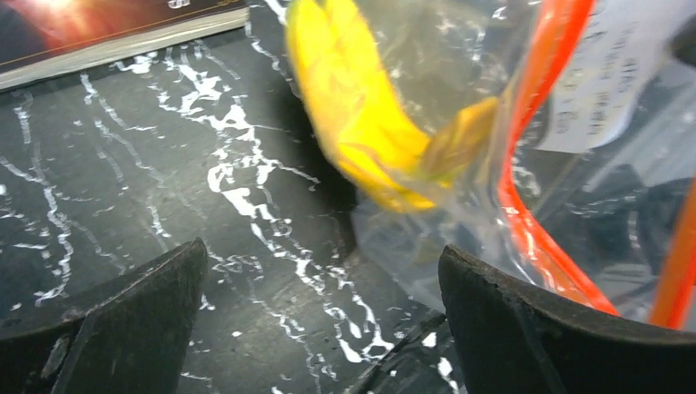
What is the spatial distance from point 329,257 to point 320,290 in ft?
0.093

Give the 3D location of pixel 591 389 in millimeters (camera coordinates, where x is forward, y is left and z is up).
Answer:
(65, -40, -31)

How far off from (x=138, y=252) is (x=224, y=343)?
9.5 cm

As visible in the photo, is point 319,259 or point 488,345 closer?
point 488,345

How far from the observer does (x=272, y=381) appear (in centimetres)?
30.5

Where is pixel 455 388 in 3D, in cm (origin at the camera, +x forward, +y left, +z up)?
(36.1, -9.8, -17.5)

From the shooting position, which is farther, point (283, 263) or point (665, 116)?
point (665, 116)

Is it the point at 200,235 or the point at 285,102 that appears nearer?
the point at 200,235

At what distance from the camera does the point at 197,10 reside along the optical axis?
0.996ft

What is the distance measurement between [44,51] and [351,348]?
1.059 feet

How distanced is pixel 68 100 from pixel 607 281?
51.2cm

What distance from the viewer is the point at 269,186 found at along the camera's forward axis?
32.4cm

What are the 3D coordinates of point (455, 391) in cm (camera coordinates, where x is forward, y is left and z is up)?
(36.1, -9.9, -17.9)

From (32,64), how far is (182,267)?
0.791 ft

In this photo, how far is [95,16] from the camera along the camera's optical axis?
0.915 ft

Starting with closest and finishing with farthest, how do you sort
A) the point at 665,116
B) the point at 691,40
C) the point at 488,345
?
the point at 488,345
the point at 691,40
the point at 665,116

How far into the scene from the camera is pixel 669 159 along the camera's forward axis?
508 mm

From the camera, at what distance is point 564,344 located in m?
0.072

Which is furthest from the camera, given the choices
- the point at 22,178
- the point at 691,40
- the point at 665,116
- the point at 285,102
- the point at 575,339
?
the point at 665,116

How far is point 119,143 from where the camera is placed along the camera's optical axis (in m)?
0.287

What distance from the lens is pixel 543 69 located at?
14.8 centimetres

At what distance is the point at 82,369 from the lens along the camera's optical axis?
7.2cm

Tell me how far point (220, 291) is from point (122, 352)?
22.1cm
